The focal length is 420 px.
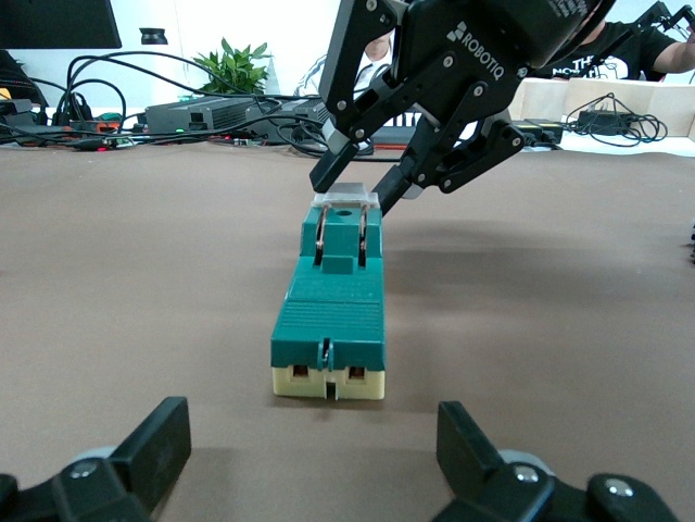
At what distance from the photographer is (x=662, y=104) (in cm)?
81.6

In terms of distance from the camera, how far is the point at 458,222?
0.352 metres

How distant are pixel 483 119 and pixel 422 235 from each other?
0.335ft

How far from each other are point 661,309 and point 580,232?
0.387ft

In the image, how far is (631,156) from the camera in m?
0.599

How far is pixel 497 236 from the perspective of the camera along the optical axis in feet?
1.063

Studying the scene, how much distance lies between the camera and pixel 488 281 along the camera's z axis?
259 millimetres

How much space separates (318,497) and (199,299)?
0.143 meters

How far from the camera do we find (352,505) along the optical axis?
12.7cm

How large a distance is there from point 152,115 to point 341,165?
60.5 cm

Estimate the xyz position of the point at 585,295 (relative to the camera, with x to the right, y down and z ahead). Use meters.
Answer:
(0.136, 0.017, 0.241)

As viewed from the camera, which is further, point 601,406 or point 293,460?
point 601,406

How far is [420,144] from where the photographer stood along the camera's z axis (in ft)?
0.869

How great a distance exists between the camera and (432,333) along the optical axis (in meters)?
0.208

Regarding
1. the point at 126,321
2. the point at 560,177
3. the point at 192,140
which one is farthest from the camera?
the point at 192,140

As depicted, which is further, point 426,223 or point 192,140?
point 192,140

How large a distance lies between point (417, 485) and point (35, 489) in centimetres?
10.4

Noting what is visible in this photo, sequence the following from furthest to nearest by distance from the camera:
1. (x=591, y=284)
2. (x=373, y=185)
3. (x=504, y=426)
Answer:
(x=373, y=185), (x=591, y=284), (x=504, y=426)

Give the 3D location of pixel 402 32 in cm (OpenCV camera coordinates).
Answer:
(2.7, -12.0, 21.5)

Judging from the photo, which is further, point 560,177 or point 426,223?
point 560,177

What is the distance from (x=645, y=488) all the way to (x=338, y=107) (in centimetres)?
20.5

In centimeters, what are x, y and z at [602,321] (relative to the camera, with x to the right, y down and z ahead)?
(13.0, 2.9, 21.7)

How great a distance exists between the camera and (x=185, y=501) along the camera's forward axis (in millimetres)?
128
